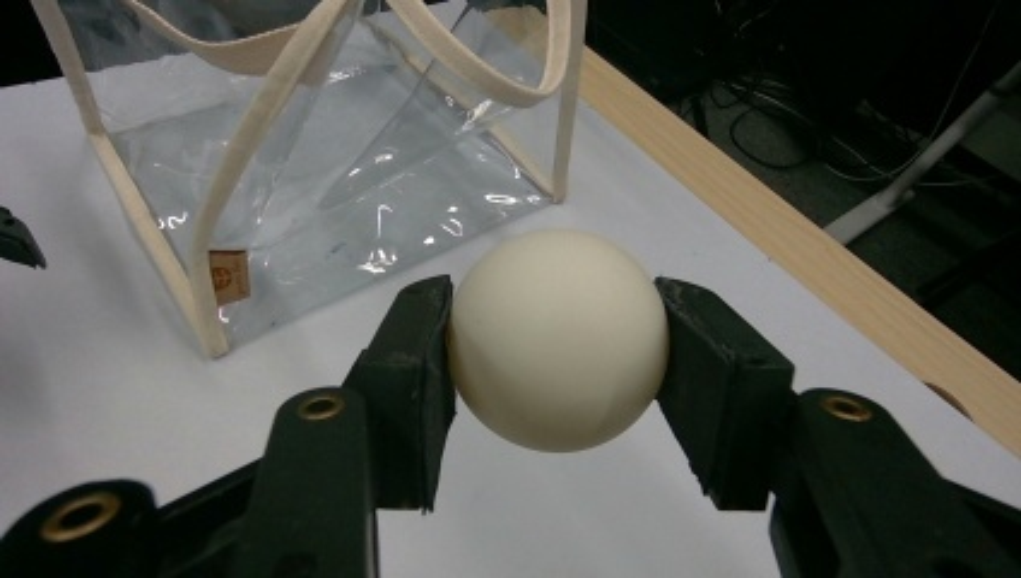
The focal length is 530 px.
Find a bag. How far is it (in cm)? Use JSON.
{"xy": [331, 133], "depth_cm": 39.0}
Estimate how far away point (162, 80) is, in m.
0.391
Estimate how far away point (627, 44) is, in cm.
157.5
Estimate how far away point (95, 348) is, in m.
0.269
